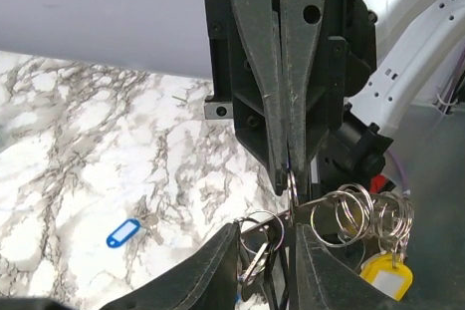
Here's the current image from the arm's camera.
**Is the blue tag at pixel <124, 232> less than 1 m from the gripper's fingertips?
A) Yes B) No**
A

